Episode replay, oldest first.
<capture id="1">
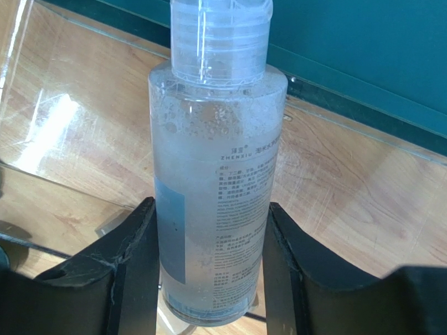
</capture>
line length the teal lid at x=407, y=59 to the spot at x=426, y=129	1.1 inches
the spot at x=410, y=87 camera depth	5.5 inches
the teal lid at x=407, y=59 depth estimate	5.4 inches
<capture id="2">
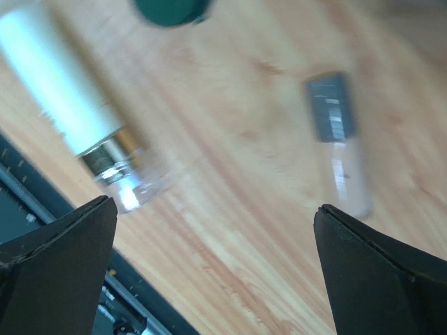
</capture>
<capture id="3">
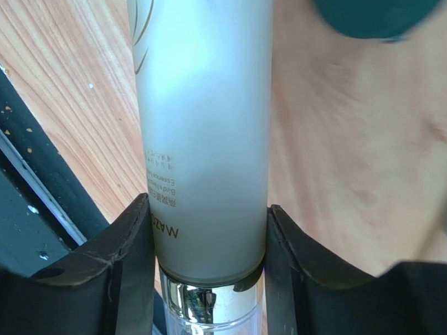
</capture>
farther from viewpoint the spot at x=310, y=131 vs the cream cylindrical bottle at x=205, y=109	the spot at x=310, y=131
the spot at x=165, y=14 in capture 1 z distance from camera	5.0 inches
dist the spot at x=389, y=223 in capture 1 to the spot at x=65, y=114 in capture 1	11.5 inches
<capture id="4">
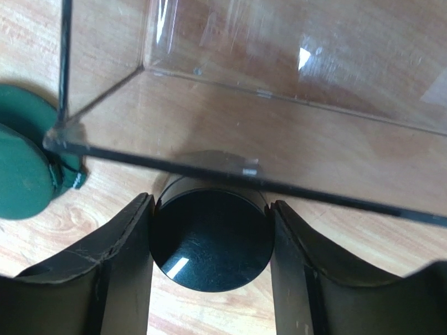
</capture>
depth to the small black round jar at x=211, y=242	4.9 inches
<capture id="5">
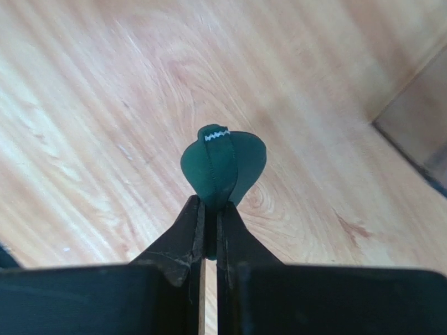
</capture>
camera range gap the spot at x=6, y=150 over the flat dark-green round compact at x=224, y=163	3.6 inches
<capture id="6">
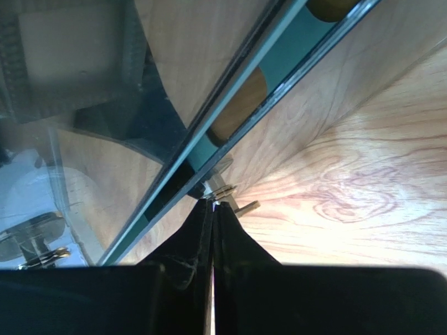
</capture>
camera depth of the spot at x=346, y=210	6.6 inches
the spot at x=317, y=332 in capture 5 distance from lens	1.2 inches
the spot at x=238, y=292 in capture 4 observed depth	6.9 inches
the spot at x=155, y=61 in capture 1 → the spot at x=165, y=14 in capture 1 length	6.4 inches
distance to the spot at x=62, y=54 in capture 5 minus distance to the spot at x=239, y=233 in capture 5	3.5 inches
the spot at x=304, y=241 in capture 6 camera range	7.9 inches
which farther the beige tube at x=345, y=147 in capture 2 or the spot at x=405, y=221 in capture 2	the spot at x=405, y=221 in capture 2
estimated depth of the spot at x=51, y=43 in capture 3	6.6 inches
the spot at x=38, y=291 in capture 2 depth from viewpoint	3.3 inches
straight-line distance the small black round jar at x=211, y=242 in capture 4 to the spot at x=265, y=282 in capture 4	2.4 inches
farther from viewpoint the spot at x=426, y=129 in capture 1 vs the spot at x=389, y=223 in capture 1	the spot at x=389, y=223 in capture 1
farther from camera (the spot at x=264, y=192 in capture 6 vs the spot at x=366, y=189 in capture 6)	the spot at x=264, y=192 in capture 6
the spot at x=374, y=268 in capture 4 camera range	3.1 inches
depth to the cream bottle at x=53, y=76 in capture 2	9.6 inches
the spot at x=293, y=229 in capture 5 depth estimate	8.5 inches
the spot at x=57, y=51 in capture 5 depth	7.5 inches
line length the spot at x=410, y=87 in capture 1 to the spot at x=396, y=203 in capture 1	8.0 inches
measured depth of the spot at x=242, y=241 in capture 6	3.8 inches
